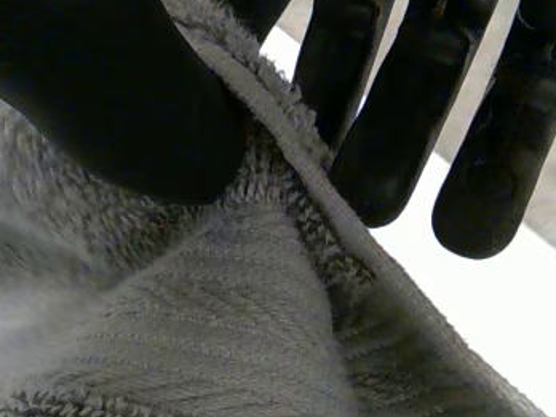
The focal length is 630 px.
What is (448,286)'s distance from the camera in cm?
51.2

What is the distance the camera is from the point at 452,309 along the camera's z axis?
49.2 cm

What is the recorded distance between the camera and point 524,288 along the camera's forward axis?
551mm

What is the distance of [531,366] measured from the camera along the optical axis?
47.3cm

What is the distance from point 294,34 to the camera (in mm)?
778

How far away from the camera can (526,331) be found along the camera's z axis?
0.504 metres

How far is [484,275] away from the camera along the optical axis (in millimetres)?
544

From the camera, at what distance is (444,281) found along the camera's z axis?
0.516 meters

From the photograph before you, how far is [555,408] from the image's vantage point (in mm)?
446
